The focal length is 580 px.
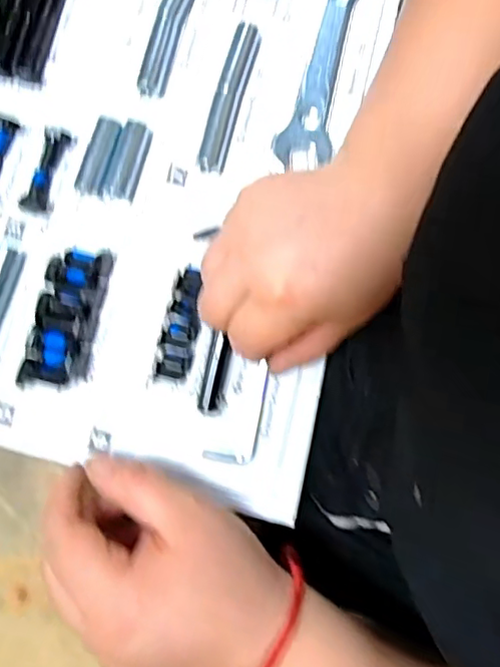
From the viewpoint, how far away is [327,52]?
33.2 cm

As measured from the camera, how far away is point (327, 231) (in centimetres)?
24.9

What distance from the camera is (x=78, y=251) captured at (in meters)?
0.33

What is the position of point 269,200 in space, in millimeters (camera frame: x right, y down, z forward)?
(9, -63, 264)

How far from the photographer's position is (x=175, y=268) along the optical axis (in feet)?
1.08

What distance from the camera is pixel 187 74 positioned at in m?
0.34

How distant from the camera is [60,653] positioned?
32.0 centimetres

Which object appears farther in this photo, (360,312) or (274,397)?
(274,397)

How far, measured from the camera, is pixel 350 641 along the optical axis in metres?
0.28

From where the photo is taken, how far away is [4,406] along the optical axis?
12.59 inches

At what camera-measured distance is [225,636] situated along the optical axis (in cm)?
26.7

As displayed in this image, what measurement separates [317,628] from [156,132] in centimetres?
26.8

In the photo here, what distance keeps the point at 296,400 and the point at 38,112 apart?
0.23 metres

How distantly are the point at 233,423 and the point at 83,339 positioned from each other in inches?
3.65

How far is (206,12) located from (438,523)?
308mm

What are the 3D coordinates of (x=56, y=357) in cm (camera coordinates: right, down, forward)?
(-10.6, 1.2, 31.4)

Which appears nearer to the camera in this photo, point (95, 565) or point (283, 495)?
point (95, 565)

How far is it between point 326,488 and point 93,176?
22.6 cm

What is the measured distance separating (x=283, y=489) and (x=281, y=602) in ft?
0.19

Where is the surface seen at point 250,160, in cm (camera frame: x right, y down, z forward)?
(0.0, -10.4, 33.4)

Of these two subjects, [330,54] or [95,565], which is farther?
[330,54]
